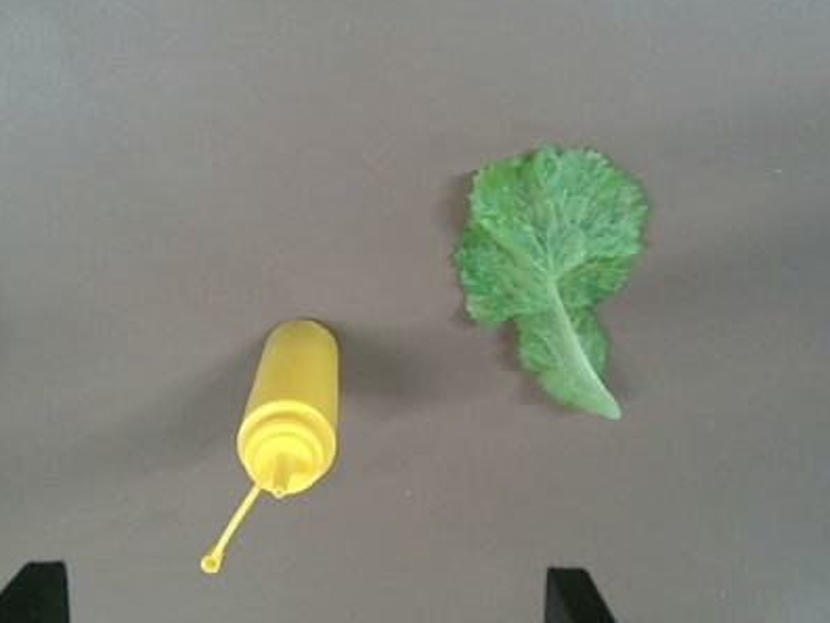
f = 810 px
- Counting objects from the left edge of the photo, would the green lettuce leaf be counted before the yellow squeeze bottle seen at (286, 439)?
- No
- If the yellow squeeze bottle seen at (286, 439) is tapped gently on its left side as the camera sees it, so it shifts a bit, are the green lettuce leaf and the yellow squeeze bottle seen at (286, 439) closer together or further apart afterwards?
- Closer together
